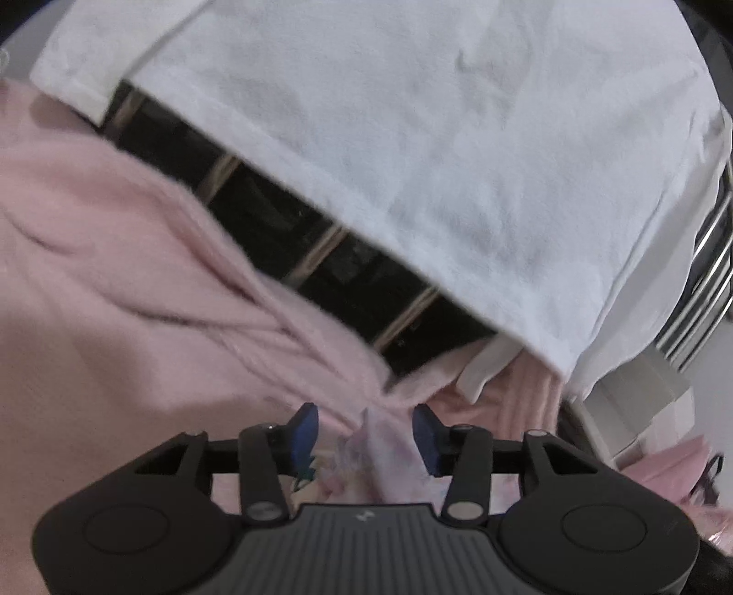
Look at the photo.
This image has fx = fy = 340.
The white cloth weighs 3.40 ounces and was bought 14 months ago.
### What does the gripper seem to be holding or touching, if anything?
A raised fold of pale, patterned fabric sits between its open fingertips, but it doesn't appear to be gripped firmly.

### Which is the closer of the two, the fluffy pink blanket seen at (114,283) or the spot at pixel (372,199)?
fluffy pink blanket seen at (114,283)

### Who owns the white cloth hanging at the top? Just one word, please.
Unknown

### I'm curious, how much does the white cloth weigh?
The white cloth weighs 3.40 ounces.

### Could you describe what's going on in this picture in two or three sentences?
A black gripper with two blue-grey fingertips reaches in from the bottom of the view toward some soft fabric. Pink cloth fills much of the left side, and a large white cloth hangs across the top. Between them is a dark area crossed by several slats or bars.

